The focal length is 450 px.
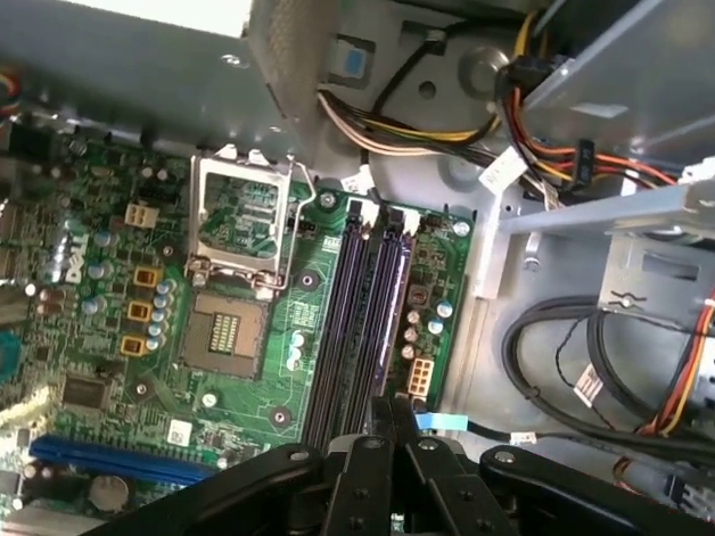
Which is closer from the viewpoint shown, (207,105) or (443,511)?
(443,511)

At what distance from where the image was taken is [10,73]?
0.166 meters

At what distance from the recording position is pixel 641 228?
17.4 centimetres

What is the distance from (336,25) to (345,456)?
0.209m

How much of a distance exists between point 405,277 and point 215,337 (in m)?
0.105

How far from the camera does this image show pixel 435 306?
23.4 cm

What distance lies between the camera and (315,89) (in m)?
0.210

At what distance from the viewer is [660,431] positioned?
0.218 m

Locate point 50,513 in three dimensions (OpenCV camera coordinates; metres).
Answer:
(-0.163, 0.130, 0.235)

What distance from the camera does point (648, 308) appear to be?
19.8 cm

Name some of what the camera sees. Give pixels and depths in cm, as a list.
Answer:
- green board (97, 279): 23.6 cm
- ram (380, 336): 23.0 cm

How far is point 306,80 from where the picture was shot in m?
0.180

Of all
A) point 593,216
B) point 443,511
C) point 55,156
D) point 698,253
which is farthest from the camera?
point 55,156

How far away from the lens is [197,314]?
0.771ft

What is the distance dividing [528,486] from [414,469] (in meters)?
0.025

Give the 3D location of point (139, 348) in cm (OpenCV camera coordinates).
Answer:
(-11.4, 4.2, 23.4)

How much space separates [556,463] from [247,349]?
0.169 meters

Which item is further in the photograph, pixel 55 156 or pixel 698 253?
pixel 55 156
